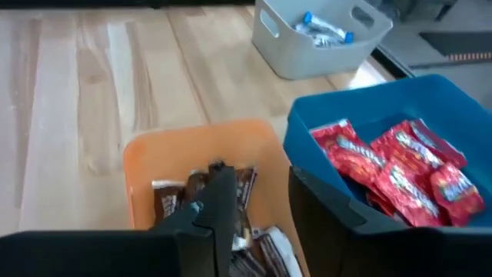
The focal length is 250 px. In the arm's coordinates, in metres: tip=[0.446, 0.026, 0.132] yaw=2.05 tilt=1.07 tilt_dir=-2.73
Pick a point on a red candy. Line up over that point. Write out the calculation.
Red candy: at (457, 195)
Going straight down, the gripper lands at: (240, 257)
Error right in the picture: about 0.237 m
Error up in the picture: about 0.072 m
Picture right, in the arm's axes = (cos(yaw), sin(yaw)) = (cos(2.05), sin(2.05)) = (-0.461, 0.887)
Picture up, in the arm's axes = (-sin(yaw), cos(yaw)) = (-0.887, -0.461)
Move = error right * picture right + error up * picture up = 0.237 * (-0.461, 0.887) + 0.072 * (-0.887, -0.461) = (-0.173, 0.177) m
Goal = tip + move = (0.446, 0.026) + (-0.173, 0.177) = (0.273, 0.203) m
Distance to move = sqrt((-0.173)^2 + 0.177^2) = 0.248 m
Already lined up (within 0.02 m)? 0.248 >= 0.02, so no
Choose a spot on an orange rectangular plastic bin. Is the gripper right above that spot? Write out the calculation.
Orange rectangular plastic bin: at (164, 153)
Going straight down, the gripper lands at: (240, 257)
Error right in the picture: about -0.071 m
Error up in the picture: about 0.078 m
Picture right, in the arm's axes = (cos(yaw), sin(yaw)) = (cos(2.05), sin(2.05)) = (-0.461, 0.887)
Picture up, in the arm's axes = (-sin(yaw), cos(yaw)) = (-0.887, -0.461)
Move = error right * picture right + error up * picture up = -0.071 * (-0.461, 0.887) + 0.078 * (-0.887, -0.461) = (-0.036, -0.099) m
Goal = tip + move = (0.446, 0.026) + (-0.036, -0.099) = (0.410, -0.073) m
Distance to move = sqrt((-0.036)^2 + (-0.099)^2) = 0.105 m
Lined up (within 0.02 m)? 0.105 >= 0.02, so no
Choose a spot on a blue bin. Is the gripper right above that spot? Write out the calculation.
Blue bin: at (426, 97)
Going straight down, the gripper lands at: (240, 257)
Error right in the picture: about 0.267 m
Error up in the picture: about 0.222 m
Picture right, in the arm's axes = (cos(yaw), sin(yaw)) = (cos(2.05), sin(2.05)) = (-0.461, 0.887)
Picture up, in the arm's axes = (-sin(yaw), cos(yaw)) = (-0.887, -0.461)
Move = error right * picture right + error up * picture up = 0.267 * (-0.461, 0.887) + 0.222 * (-0.887, -0.461) = (-0.320, 0.134) m
Goal = tip + move = (0.446, 0.026) + (-0.320, 0.134) = (0.126, 0.160) m
Distance to move = sqrt((-0.320)^2 + 0.134^2) = 0.347 m
Lined up (within 0.02 m)? 0.347 >= 0.02, so no
